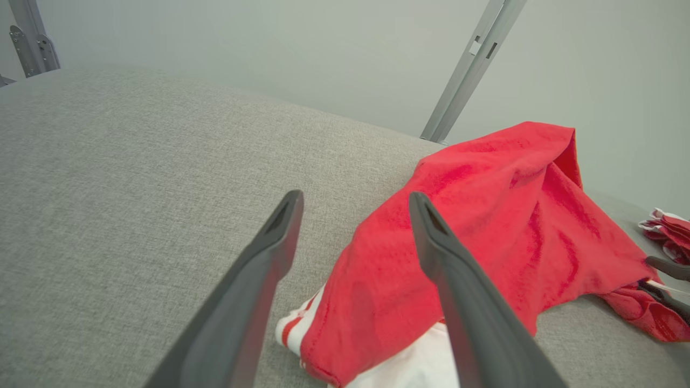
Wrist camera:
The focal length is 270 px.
<question>Is the surface at (x=595, y=271) in front of the pale wall near (x=269, y=43), as seen from the camera?</question>
<answer>yes</answer>
<question>Quick one: depth of the surface at (x=166, y=63) (centimetres)? Number only.</question>
<answer>61.9</answer>
<question>How far from the camera would you say the surface at (x=147, y=47) is (centimetres)? Number only.</question>
<answer>59.8</answer>
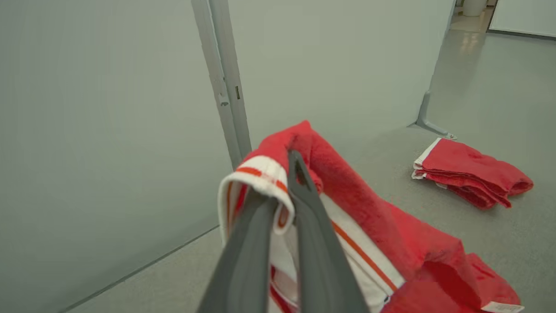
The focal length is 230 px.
<question>Is the surface at (x=94, y=170) in front of the surface at (x=425, y=9), as seen from the camera?</question>
<answer>yes</answer>
<question>Quick one: depth of the surface at (x=326, y=43) (centimetres)? Number only.</question>
<answer>64.1</answer>
<question>How far from the camera would you say the surface at (x=76, y=13) is (centimetres)? Number only.</question>
<answer>33.2</answer>
